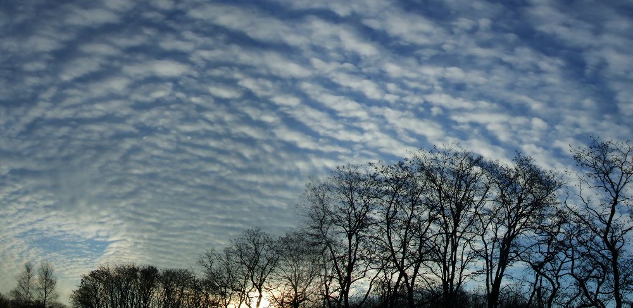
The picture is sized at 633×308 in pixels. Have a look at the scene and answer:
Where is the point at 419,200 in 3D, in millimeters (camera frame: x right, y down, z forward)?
(7382, 3319, 32656)

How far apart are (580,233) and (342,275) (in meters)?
16.4

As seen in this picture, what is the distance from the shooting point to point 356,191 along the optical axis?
36.4 metres

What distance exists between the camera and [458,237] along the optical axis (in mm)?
31516

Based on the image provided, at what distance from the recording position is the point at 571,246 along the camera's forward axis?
91.0 ft

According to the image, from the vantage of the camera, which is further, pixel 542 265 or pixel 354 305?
pixel 354 305

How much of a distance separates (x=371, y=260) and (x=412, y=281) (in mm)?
3098

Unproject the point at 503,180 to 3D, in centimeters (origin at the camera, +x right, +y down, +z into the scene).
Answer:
(1301, 187, 3184)

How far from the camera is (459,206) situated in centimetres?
3133

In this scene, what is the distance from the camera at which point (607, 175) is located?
2767 centimetres

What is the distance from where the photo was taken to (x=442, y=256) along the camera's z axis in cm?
3072

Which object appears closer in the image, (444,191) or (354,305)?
(444,191)

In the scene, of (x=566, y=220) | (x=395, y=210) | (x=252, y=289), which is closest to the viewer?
(x=566, y=220)

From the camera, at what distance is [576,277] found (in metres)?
28.8

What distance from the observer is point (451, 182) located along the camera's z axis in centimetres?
3247

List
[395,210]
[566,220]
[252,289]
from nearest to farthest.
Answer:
[566,220], [395,210], [252,289]

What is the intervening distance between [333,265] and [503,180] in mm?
14209

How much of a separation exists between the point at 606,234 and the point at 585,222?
47.8 inches

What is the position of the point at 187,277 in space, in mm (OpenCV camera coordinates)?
(-22298, 21421, 79250)

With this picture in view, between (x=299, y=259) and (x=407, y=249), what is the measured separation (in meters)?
15.2

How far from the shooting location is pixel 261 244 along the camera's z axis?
54.5 metres

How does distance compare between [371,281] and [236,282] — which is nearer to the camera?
[371,281]

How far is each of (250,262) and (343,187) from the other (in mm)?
22909
